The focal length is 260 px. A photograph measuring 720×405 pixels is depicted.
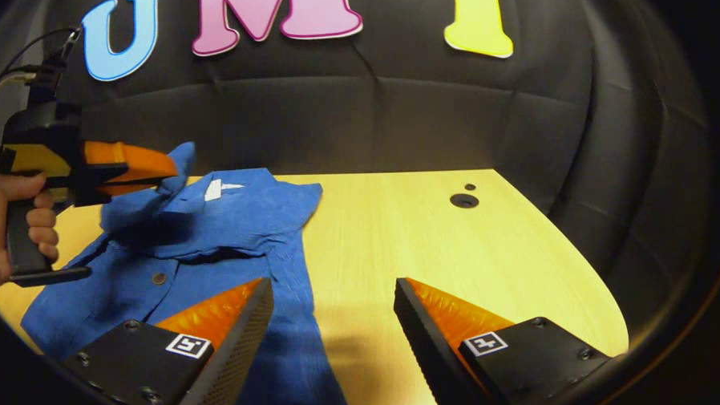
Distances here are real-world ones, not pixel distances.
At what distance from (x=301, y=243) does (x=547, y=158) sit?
2.132 feet

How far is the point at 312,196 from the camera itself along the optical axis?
1.458ft

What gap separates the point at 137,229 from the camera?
30.4 centimetres

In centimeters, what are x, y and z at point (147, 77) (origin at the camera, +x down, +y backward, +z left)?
(-32.3, -37.5, 49.4)

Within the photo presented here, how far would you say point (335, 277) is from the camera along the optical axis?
295mm

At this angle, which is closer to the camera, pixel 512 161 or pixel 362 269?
pixel 362 269

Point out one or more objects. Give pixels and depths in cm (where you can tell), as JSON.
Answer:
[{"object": "shirt", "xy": [197, 257]}, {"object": "tabletop", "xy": [494, 249], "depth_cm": 32.2}]

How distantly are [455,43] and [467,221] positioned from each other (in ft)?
1.211

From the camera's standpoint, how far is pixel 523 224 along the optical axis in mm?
361

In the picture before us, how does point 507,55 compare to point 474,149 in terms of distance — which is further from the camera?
point 474,149

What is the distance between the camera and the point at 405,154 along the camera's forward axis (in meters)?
0.548

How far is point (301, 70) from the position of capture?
0.414 m

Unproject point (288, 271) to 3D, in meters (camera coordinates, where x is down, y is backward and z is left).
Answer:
(0.093, -0.280, 0.080)

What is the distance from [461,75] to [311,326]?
20.61 inches

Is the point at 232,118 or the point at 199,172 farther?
the point at 199,172

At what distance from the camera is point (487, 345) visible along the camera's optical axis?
0.070m

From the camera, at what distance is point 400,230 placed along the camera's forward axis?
376 mm

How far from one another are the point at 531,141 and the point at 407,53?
387 mm
